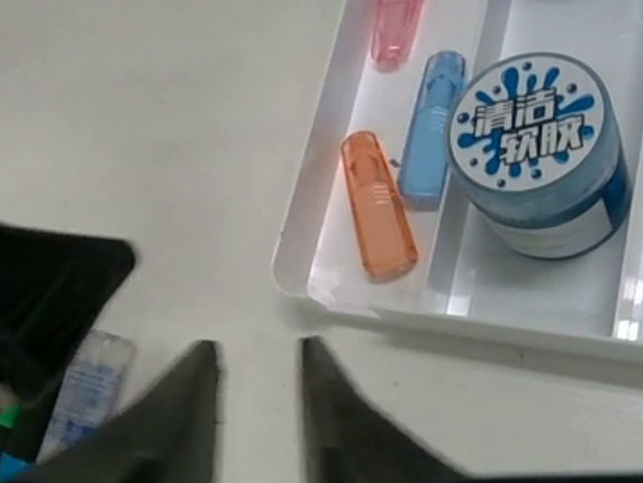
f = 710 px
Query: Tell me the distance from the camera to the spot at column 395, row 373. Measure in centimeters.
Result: 34.5
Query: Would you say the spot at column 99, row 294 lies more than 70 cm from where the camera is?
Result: nope
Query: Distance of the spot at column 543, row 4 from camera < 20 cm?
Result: nope
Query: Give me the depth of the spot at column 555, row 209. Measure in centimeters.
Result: 27.6
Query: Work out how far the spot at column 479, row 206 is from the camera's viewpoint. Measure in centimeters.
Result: 29.1
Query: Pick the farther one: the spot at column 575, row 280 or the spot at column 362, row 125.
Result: spot at column 362, row 125
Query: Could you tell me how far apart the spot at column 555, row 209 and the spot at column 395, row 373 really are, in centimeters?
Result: 11.5
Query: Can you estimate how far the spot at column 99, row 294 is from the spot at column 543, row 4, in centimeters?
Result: 26.6
